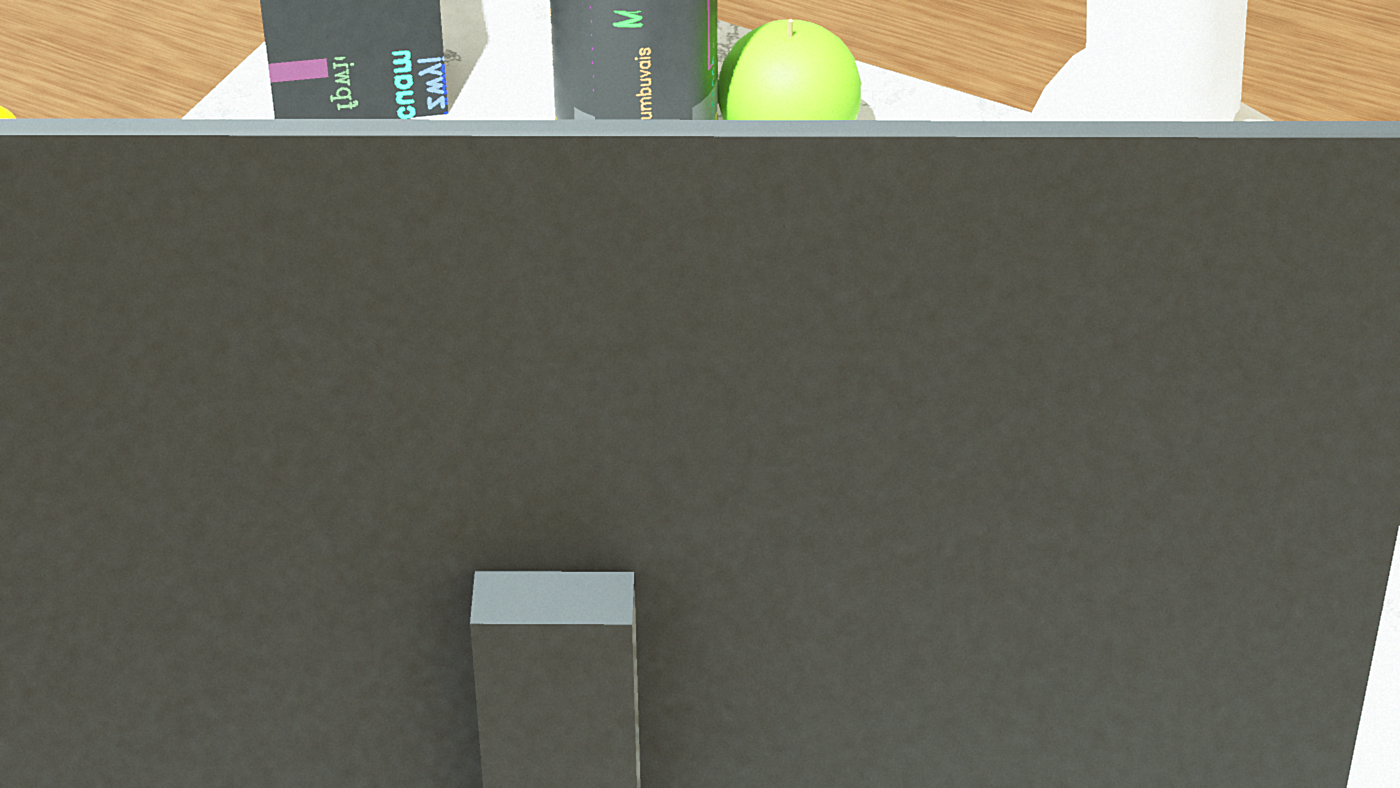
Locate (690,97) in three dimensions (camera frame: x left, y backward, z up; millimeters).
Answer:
(5, -1633, 156)

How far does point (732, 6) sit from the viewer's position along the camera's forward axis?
126.00 inches

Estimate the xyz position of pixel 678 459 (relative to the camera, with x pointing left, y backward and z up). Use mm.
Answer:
(7, -1040, -22)

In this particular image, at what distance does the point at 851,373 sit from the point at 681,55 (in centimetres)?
62.3

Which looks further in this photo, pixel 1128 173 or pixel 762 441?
pixel 762 441

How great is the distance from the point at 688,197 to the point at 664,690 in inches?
8.86

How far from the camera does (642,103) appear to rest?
5.321ft

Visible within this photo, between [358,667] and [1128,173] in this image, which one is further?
[358,667]

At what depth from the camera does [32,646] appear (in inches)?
43.50

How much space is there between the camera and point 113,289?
994 millimetres

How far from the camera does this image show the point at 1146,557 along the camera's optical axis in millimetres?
1068

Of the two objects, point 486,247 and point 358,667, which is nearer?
point 486,247

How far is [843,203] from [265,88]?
33.43 inches

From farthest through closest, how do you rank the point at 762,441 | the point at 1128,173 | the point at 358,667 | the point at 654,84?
the point at 654,84, the point at 358,667, the point at 762,441, the point at 1128,173

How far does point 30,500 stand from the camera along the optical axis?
105.7cm

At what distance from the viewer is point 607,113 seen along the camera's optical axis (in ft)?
5.34

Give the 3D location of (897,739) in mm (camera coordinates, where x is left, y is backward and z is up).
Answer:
(-72, -1132, -126)

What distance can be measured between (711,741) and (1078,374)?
8.49 inches

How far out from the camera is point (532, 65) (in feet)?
5.81

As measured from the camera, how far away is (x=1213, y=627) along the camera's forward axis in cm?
109.1

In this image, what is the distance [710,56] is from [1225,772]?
614 millimetres

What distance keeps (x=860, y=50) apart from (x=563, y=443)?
2146mm

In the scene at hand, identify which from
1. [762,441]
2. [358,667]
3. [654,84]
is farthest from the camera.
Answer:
[654,84]
